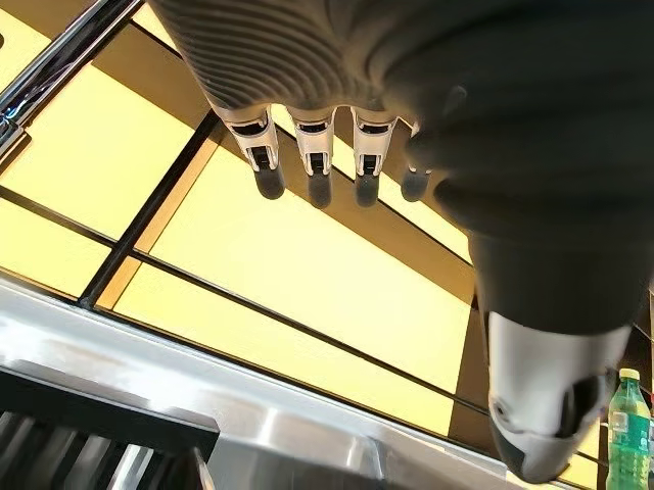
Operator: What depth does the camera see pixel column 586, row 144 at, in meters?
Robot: Pixel column 586, row 144 sits about 0.045 meters away.
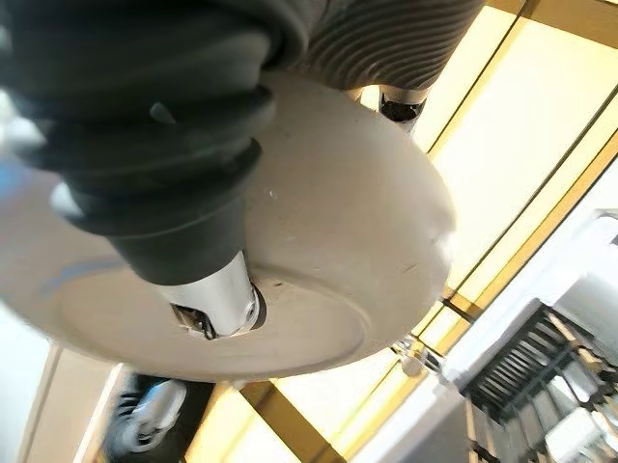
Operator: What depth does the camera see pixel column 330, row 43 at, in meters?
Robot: Pixel column 330, row 43 sits about 0.076 meters away.
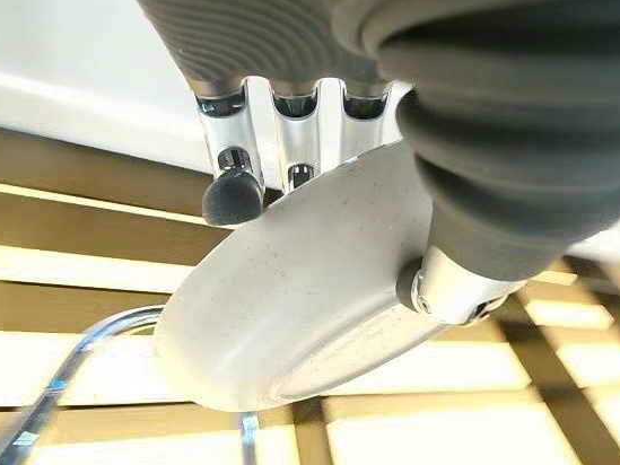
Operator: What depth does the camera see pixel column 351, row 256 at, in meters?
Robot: Pixel column 351, row 256 sits about 0.119 meters away.
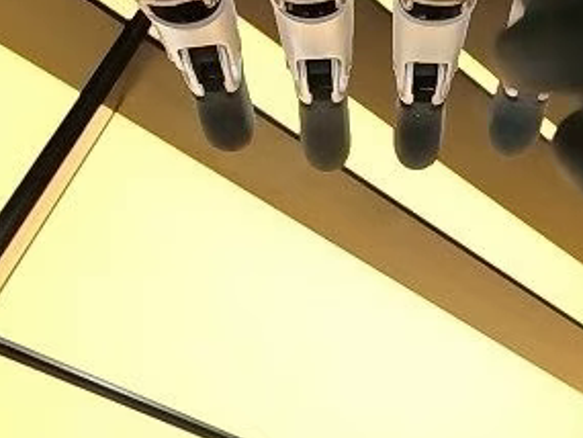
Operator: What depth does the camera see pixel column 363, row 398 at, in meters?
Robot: Pixel column 363, row 398 sits about 0.832 meters away.
